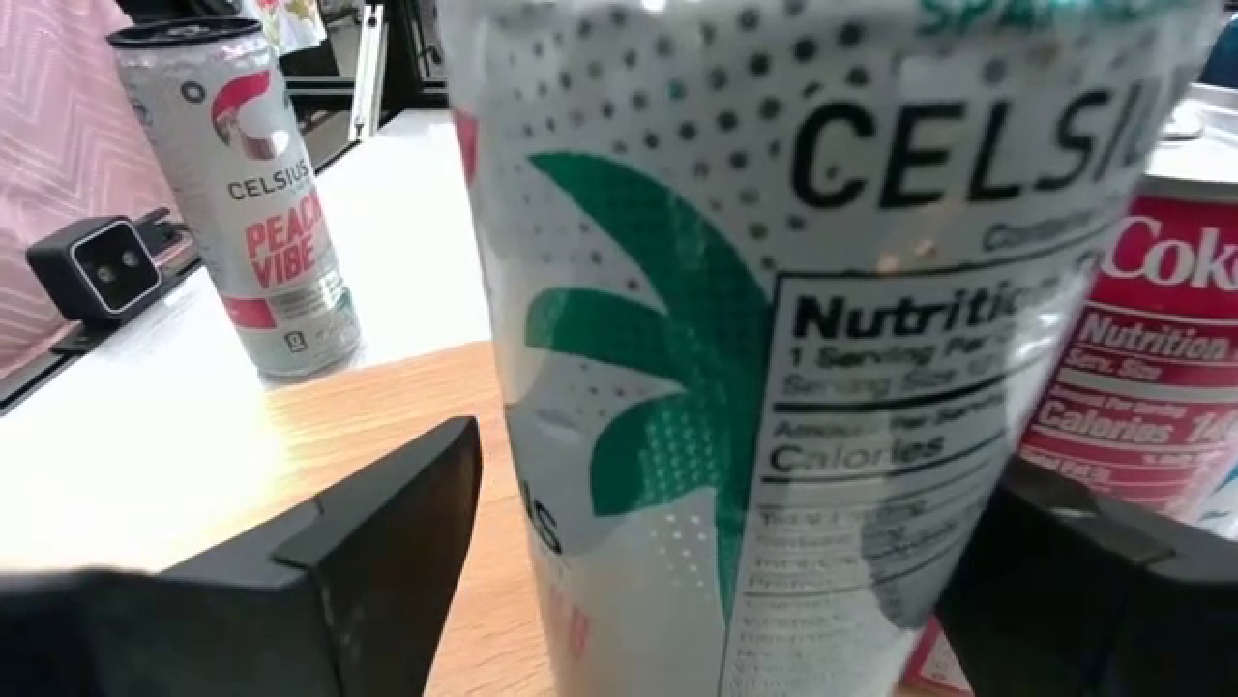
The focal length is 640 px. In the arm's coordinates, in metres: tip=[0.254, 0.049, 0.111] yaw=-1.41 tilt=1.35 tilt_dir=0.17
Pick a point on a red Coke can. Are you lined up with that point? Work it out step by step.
Red Coke can: at (1161, 332)
Spot straight below the gripper: (668, 676)
Error right in the image ~ 0.060 m
Error up in the image ~ -0.013 m, after correcting for the viewing angle (in raw pixels, the point is above the landing spot)
Image right, in the arm's axes = (cos(yaw), sin(yaw)) = (cos(-1.41), sin(-1.41)) = (0.160, -0.987)
Image up, in the arm's axes = (-sin(yaw), cos(yaw)) = (0.987, 0.160)
Move = error right * image right + error up * image up = 0.060 * (0.160, -0.987) + (-0.013) * (0.987, 0.160) = (-0.003, -0.061) m
Target = tip + move = (0.254, 0.049) + (-0.003, -0.061) = (0.251, -0.012) m
Distance to move = sqrt((-0.003)**2 + (-0.061)**2) = 0.061 m
Lined up (within 0.02 m)? 0.061 >= 0.02, so no
